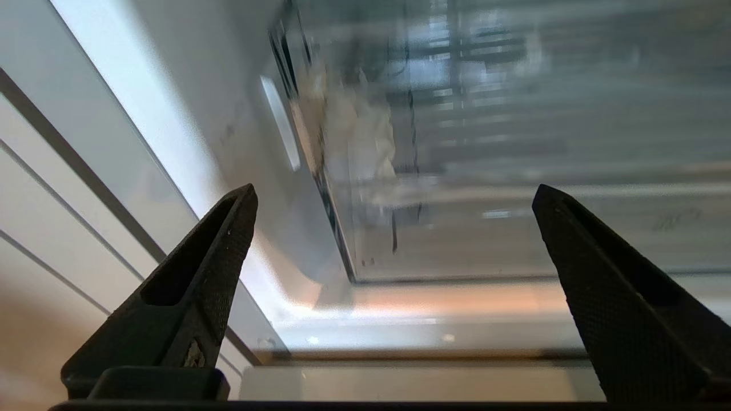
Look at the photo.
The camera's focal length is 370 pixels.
[request] Could you estimate how far pixel (622, 302) is from the camera?
[reply] 78mm
[request] how far pixel (679, 311) from pixel (230, 145)
[reply] 146mm
[request] Judge whether pixel (669, 309) lies more than 100mm away from the camera. (yes/no)
[reply] No
[request] Work out how far pixel (173, 32) is from the camera's viewpoint.
[reply] 116mm
[request] quick q: pixel (474, 256) farther from cam than pixel (257, 172)? (yes/no)
[reply] Yes
[request] For the log: distance between pixel (669, 309) and pixel (257, 172)?
[reply] 149mm
